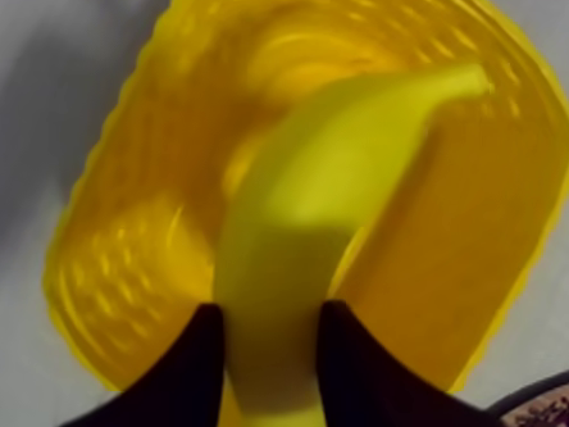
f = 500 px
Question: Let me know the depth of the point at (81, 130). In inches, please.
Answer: 11.6 inches

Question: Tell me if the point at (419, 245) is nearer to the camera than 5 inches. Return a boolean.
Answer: false

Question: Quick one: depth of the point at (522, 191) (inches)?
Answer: 8.5 inches

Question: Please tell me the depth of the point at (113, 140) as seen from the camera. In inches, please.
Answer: 8.0 inches

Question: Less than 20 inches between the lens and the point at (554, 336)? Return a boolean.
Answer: true

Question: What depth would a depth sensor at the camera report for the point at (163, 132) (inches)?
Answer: 10.0 inches

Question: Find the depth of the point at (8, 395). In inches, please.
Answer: 12.2 inches

